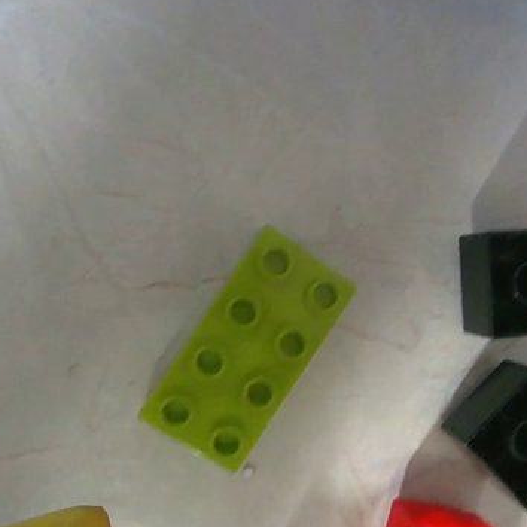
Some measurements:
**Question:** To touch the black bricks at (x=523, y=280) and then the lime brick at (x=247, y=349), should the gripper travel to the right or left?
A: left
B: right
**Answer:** A

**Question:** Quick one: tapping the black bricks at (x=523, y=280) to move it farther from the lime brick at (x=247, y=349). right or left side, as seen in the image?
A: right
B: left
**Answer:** B

